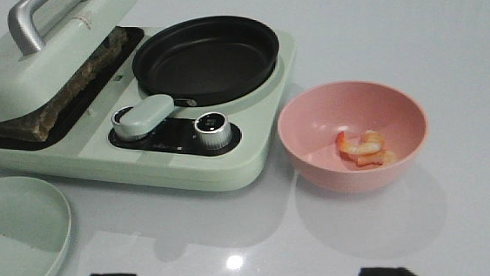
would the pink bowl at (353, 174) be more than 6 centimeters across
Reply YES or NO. YES
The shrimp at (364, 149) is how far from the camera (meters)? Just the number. 0.408
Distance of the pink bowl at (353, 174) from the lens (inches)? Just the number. 13.8
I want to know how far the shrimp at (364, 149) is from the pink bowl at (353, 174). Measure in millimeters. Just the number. 68
